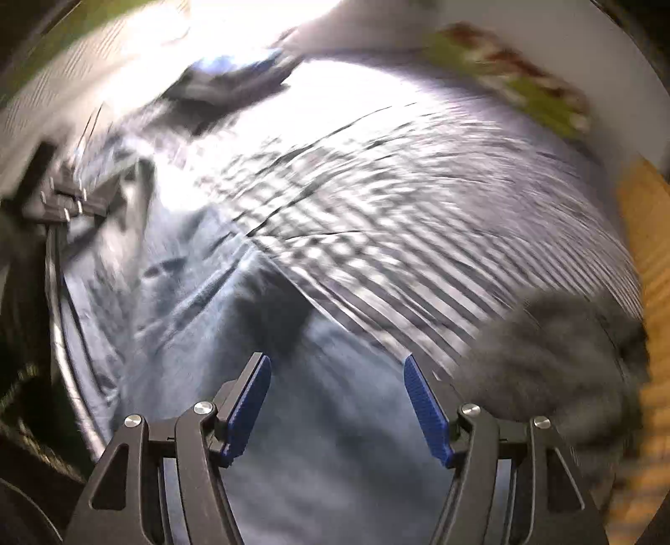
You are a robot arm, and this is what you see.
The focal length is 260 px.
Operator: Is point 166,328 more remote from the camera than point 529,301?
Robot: Nope
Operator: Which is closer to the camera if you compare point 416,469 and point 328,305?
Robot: point 416,469
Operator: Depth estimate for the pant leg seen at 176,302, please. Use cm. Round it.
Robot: 22
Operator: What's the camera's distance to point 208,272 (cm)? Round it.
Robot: 24
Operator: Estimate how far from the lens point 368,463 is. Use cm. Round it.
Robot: 17
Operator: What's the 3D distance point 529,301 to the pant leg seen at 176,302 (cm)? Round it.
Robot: 39
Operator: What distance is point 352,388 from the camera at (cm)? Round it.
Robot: 20
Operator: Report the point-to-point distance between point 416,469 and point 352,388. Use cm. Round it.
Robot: 9
